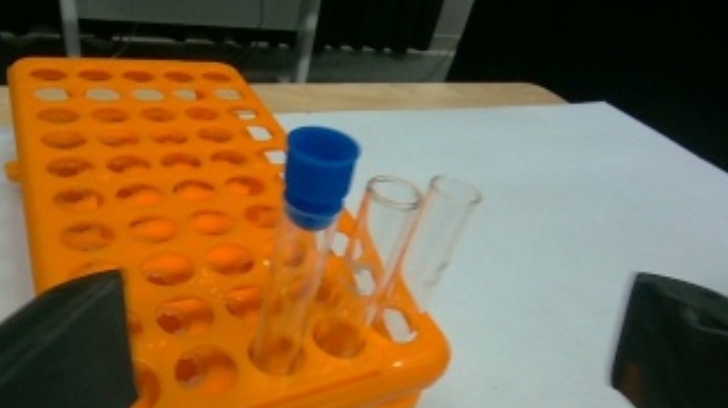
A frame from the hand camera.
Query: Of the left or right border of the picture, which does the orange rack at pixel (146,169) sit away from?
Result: right
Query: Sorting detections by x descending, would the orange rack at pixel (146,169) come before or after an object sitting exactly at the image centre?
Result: after
